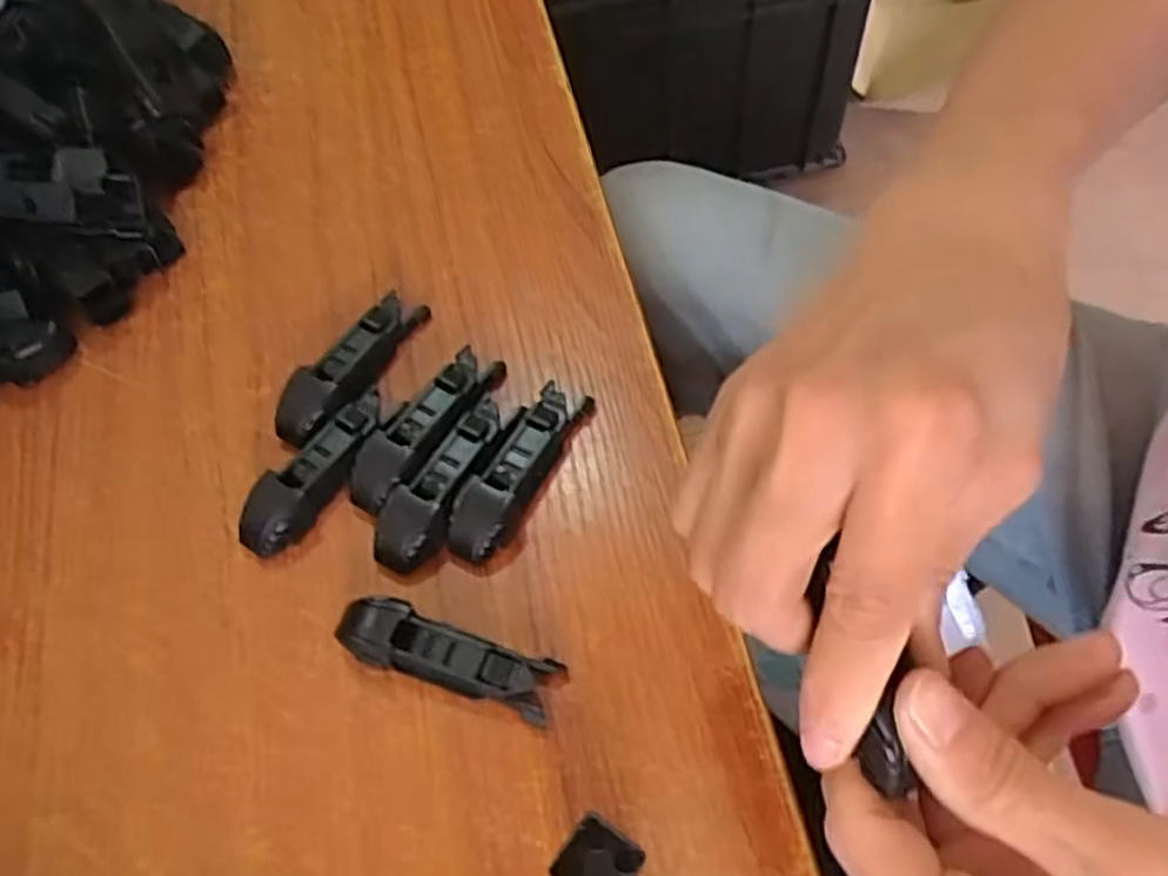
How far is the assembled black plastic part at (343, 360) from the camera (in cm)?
32.2
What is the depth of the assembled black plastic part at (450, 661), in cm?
26.6
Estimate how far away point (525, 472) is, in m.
0.291
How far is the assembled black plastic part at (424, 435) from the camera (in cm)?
30.7
